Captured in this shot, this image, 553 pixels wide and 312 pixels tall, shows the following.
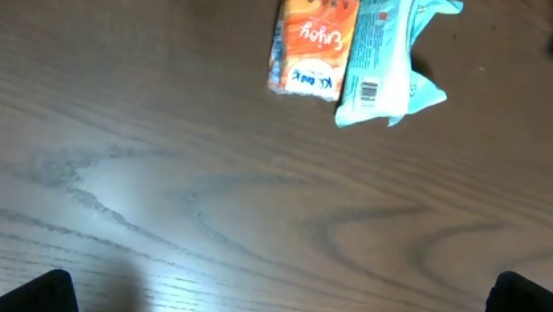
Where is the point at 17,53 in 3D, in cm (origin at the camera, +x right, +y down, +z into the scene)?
(-17.5, -6.9, 29.0)

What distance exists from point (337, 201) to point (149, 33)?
19.6 centimetres

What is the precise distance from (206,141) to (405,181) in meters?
0.172

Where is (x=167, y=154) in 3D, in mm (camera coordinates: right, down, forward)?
(-81, -1, 324)

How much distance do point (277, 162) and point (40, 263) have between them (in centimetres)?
19.2

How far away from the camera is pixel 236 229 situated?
0.346 m

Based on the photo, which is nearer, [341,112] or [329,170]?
[341,112]

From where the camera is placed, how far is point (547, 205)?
16.00 inches

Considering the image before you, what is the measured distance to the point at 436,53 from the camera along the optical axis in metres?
0.353

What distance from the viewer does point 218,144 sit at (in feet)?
1.083

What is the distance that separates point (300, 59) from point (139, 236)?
0.180m

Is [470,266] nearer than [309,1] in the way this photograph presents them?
No

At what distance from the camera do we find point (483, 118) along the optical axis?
374 millimetres

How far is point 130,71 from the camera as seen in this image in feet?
1.008

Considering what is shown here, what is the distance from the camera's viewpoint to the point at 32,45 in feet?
0.954

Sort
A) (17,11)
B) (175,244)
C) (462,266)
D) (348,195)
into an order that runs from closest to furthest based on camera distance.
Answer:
(17,11)
(175,244)
(348,195)
(462,266)

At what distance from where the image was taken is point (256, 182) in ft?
1.123

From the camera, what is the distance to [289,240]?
35.8 centimetres

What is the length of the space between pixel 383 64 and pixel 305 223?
14.2cm

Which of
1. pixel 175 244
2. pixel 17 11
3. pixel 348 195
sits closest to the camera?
pixel 17 11

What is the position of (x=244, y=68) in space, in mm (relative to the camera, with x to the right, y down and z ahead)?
(-24, -66, 323)

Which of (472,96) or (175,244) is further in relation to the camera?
(472,96)

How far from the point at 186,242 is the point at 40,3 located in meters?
0.199
